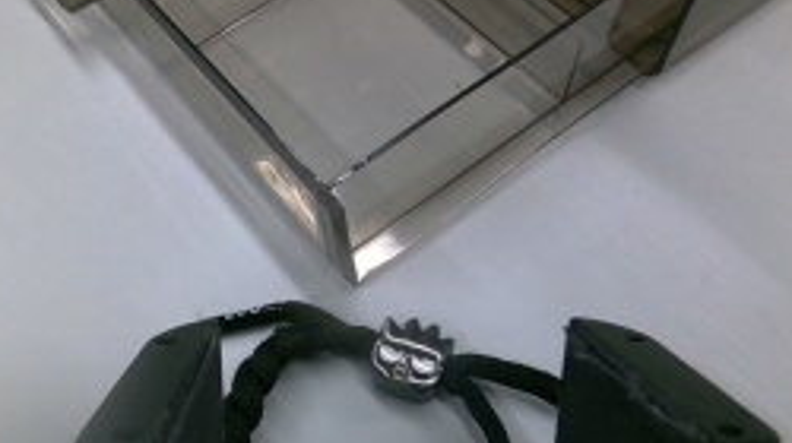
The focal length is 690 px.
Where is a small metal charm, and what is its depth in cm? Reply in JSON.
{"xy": [410, 352], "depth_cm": 13.2}
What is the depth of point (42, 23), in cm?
18.3
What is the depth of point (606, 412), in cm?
8.3
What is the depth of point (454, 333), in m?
0.138
